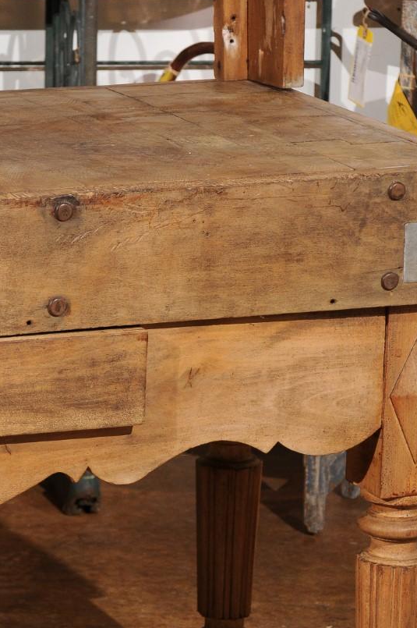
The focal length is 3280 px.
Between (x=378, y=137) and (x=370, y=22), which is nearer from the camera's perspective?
(x=378, y=137)

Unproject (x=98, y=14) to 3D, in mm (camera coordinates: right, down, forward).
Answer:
(-232, -632, 6925)

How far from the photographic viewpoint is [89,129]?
4.17 metres

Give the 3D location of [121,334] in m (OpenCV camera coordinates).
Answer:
(-0.10, 0.02, 3.71)

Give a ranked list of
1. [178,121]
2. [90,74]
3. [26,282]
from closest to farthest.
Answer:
[26,282] → [178,121] → [90,74]

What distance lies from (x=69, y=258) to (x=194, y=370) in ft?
0.92

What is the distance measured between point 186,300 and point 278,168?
20 centimetres

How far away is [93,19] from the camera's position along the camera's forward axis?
6.25 m

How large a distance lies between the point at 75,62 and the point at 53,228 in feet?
9.51

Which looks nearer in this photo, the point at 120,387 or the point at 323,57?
the point at 120,387

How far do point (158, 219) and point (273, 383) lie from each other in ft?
1.12

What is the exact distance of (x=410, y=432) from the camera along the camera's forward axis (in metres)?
4.06

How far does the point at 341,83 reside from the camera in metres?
7.20

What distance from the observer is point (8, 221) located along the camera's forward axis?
354 centimetres

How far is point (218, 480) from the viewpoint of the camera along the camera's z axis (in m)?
4.76

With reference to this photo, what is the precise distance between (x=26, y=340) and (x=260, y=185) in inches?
12.8

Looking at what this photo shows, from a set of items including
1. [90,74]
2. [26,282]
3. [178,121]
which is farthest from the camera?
[90,74]

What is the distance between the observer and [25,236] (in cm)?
357

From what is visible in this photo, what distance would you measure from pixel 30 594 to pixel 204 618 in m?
0.80

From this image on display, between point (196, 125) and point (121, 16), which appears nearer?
point (196, 125)

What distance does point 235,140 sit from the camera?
407 centimetres

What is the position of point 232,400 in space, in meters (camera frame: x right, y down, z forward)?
(0.03, 0.10, 3.90)

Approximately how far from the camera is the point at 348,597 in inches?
228
